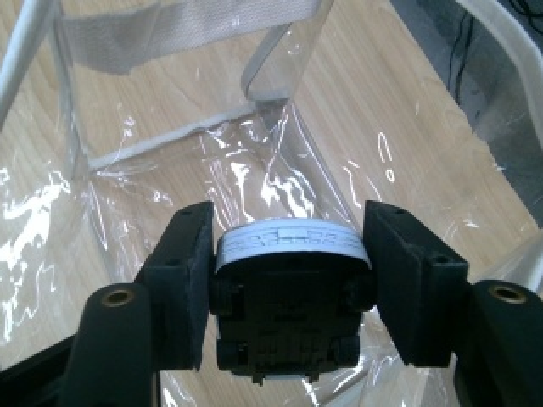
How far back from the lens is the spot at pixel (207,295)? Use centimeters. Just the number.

9

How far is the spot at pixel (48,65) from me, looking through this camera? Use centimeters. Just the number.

30

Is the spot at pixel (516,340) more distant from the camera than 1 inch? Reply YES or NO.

YES.

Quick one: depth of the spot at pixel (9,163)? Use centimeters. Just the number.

27

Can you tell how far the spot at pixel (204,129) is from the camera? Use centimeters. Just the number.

31

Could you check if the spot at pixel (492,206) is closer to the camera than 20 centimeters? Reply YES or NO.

NO.

